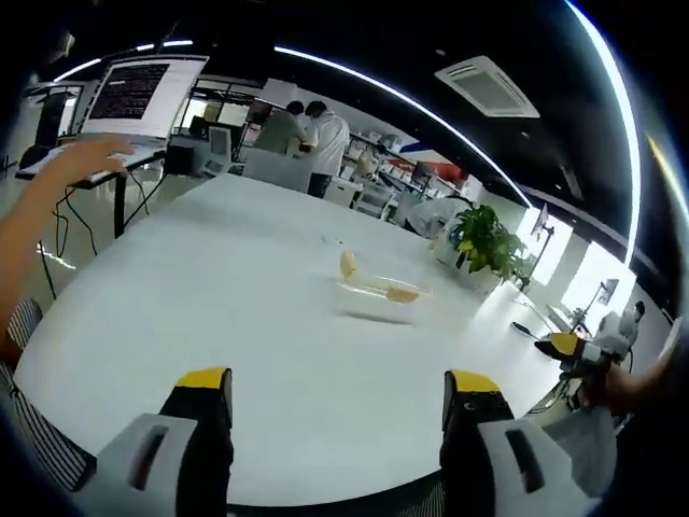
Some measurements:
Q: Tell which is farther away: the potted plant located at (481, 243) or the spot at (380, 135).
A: The more distant is the spot at (380, 135).
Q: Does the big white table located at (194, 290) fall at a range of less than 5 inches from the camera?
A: No.
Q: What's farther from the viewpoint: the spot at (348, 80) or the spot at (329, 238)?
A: The spot at (348, 80) is the farther one.
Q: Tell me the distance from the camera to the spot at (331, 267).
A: Approximately 19.8 inches.
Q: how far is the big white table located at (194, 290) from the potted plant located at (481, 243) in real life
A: The distance is about 34.8 inches.
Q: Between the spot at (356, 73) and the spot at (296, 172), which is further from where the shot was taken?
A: The spot at (356, 73) is deeper.
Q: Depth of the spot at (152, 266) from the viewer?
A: 10.3 inches.
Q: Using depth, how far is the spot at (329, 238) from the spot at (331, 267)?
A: 7.4 inches or so.
